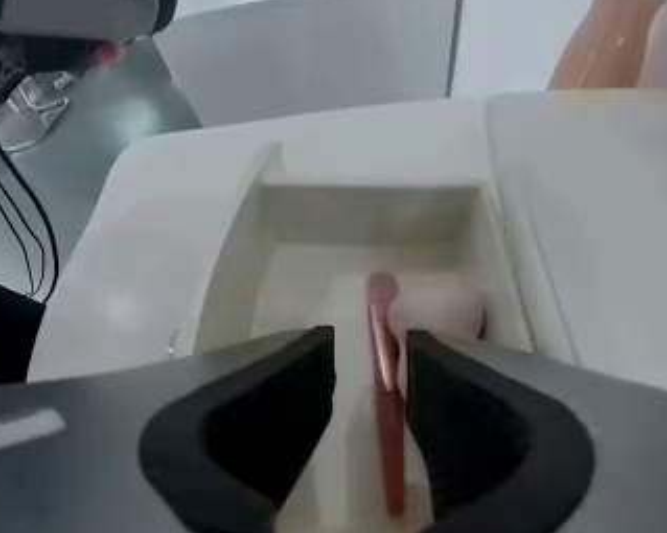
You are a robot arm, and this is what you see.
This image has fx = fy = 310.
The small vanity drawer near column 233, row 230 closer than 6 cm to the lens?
no
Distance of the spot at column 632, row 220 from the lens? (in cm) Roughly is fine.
around 7 cm
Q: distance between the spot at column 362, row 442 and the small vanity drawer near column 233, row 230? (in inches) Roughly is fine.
around 4 in
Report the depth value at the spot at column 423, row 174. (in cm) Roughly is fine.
around 20 cm
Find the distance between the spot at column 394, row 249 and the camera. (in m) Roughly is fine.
around 0.17 m
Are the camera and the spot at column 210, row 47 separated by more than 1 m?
no
